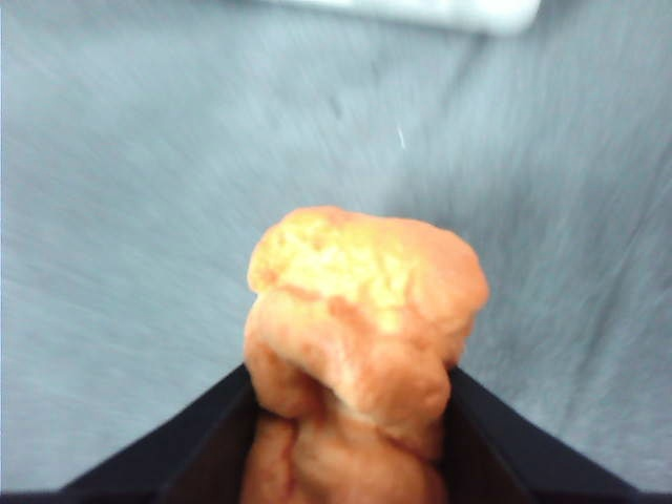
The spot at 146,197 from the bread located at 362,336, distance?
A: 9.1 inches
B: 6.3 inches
B
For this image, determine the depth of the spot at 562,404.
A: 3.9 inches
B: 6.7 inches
B
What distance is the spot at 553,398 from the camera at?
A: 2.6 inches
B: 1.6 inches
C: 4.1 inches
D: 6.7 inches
D
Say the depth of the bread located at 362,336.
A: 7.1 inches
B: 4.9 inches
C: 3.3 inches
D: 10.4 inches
C
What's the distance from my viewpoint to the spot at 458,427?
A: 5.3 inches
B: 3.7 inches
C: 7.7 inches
B
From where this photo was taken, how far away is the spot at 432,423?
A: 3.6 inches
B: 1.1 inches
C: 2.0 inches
A
